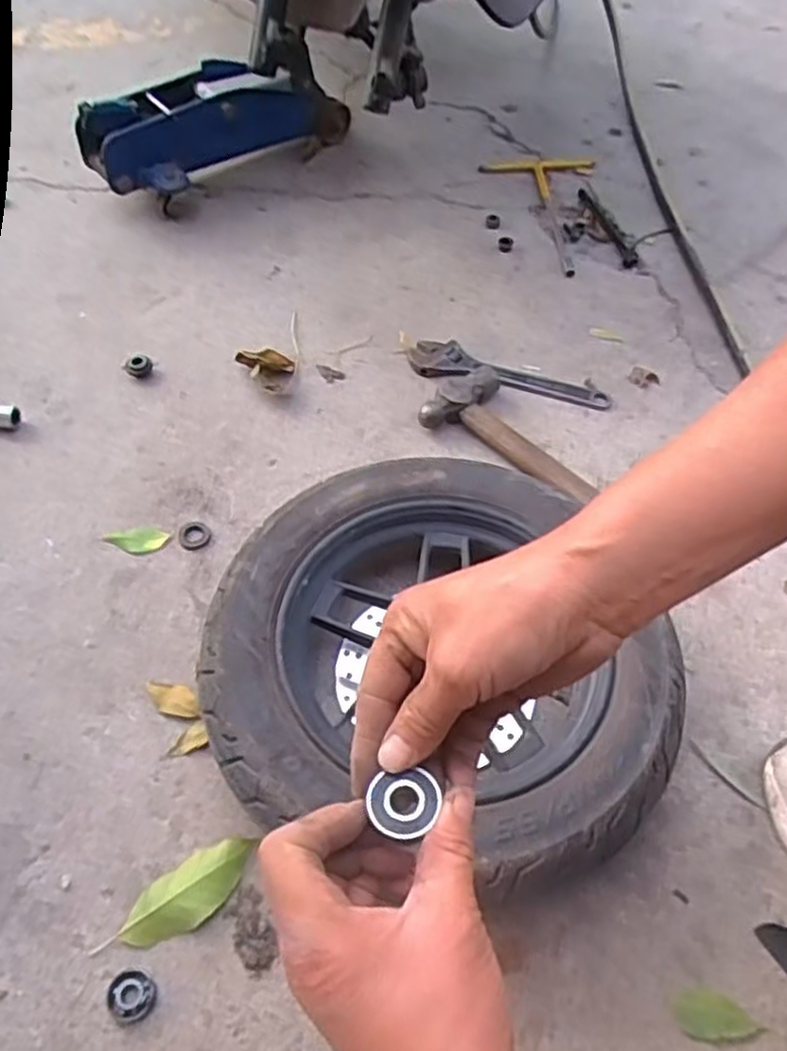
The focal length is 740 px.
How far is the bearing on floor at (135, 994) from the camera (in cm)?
51.5
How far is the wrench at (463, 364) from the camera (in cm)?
88.1
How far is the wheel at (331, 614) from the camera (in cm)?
63.0
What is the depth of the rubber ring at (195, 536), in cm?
74.1
